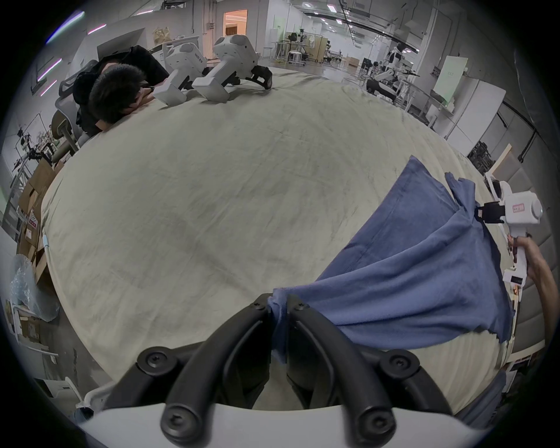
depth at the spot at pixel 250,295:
0.121 m.
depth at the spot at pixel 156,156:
0.190 m.
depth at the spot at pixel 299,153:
0.222 m.
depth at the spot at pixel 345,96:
0.465 m.
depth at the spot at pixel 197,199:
0.161 m.
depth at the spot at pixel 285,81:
0.474 m.
